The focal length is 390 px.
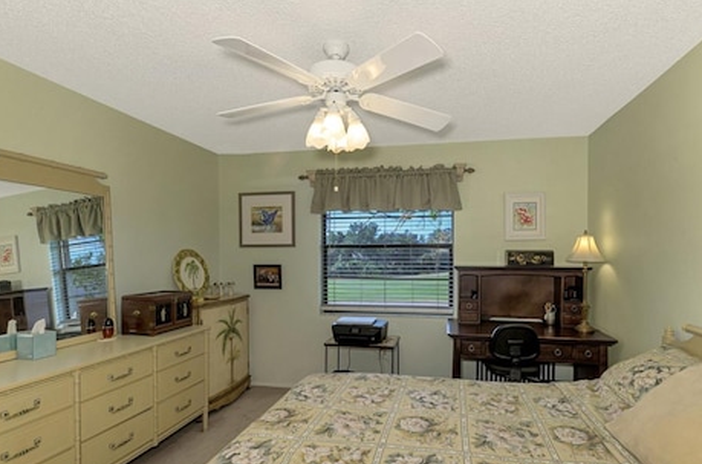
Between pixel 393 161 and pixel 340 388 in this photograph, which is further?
pixel 393 161

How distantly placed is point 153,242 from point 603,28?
11.5 feet

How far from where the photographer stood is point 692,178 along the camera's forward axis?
199 cm

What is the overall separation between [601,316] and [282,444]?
2.96 m

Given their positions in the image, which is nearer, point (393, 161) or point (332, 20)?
point (332, 20)

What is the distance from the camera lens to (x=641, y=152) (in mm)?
2551

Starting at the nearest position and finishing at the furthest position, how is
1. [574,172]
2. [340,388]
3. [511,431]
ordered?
[511,431], [340,388], [574,172]

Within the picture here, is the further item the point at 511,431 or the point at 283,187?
the point at 283,187

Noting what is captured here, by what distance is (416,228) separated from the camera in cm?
403

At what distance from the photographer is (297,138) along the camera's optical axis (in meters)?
3.84

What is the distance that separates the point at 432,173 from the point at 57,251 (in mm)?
3019

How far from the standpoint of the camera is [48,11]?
188 centimetres

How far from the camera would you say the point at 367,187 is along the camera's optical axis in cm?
399

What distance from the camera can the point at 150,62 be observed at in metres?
2.34

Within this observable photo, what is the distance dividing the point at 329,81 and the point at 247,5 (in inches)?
18.0

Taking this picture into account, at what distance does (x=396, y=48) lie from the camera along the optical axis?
4.70ft

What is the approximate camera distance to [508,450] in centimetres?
147

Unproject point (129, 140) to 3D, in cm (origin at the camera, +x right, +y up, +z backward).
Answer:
(-175, 72, -328)

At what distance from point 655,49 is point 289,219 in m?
3.29

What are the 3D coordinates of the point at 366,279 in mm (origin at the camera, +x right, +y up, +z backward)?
(178, -507, -4149)

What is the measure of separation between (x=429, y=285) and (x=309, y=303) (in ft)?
4.19

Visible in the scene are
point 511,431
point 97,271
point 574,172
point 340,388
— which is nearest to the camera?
point 511,431

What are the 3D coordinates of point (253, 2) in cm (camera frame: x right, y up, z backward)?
(-41, 97, -173)
